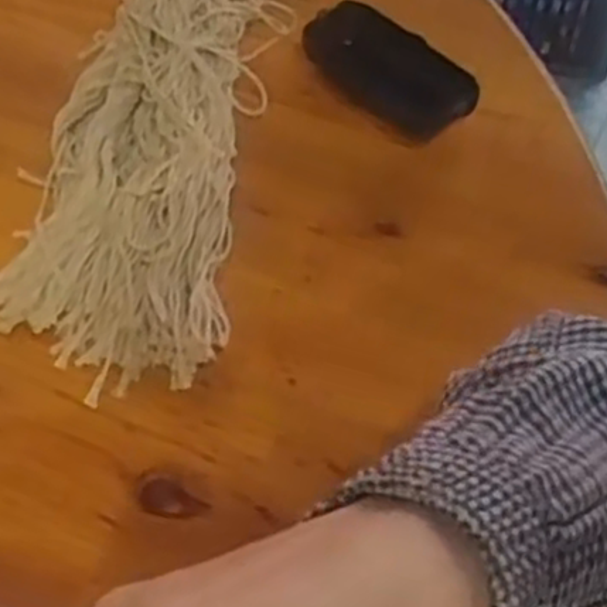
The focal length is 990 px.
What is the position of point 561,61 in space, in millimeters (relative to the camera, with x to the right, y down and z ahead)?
(447, -420, 1677)

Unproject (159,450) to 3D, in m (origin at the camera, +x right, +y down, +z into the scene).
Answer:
(-0.065, 0.066, 0.461)

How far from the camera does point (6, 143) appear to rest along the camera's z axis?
0.557 metres

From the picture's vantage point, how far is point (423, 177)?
21.73 inches

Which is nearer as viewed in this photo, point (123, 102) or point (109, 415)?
point (109, 415)

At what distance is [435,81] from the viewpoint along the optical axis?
22.26 inches

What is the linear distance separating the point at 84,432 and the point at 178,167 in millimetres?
142

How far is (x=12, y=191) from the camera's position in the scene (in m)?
0.543

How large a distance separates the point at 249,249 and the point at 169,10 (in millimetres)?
161

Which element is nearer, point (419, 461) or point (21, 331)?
point (419, 461)

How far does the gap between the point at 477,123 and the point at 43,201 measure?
0.249 metres

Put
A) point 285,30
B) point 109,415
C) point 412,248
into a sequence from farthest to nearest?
point 285,30 > point 412,248 > point 109,415

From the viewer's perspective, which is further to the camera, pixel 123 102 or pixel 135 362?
pixel 123 102

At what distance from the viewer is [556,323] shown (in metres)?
0.350

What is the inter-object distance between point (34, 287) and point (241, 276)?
99 millimetres

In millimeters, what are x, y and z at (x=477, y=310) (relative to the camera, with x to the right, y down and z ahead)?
(89, 4, 502)

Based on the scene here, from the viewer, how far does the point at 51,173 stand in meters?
0.546

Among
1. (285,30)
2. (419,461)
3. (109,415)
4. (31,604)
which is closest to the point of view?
(419,461)

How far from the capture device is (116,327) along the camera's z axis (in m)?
0.478

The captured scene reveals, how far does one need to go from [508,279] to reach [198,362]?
16.5 cm

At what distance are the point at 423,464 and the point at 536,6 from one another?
5.057 feet

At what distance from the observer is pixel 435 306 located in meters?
0.505

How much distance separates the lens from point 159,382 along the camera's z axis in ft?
1.567
